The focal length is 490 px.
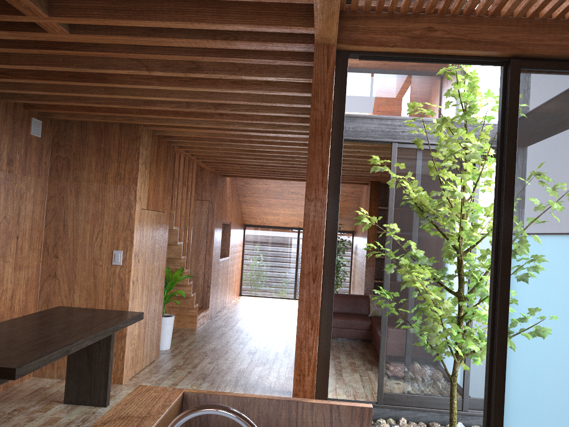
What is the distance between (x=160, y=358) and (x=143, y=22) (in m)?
4.00

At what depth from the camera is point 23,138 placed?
13.3ft

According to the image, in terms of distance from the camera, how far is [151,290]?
195 inches

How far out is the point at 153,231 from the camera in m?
4.87

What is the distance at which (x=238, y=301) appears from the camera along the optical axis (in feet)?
32.5

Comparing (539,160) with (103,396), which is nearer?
(539,160)

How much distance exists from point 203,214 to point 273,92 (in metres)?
4.91

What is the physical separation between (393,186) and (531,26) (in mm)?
1425

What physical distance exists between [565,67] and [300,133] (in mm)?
2430

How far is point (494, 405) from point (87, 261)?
139 inches

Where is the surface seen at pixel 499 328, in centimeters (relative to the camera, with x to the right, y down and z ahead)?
(92, 50, 218)

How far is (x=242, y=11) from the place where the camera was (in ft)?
6.88

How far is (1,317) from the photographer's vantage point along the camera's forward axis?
12.8 ft

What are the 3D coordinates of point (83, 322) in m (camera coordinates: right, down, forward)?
(-1.45, 0.73, 3.42)

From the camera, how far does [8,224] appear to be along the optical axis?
12.8 feet

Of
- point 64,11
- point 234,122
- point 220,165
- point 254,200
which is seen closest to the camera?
point 64,11

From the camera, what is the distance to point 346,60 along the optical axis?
2.30 meters

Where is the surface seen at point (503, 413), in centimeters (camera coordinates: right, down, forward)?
(93, 87, 217)

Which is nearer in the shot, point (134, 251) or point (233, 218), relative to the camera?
point (134, 251)

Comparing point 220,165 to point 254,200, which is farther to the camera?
point 254,200

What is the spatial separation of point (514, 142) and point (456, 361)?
63.3 inches

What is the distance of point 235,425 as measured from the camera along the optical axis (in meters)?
1.45

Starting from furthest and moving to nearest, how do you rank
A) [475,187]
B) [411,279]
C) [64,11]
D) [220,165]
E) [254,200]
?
1. [254,200]
2. [220,165]
3. [475,187]
4. [411,279]
5. [64,11]
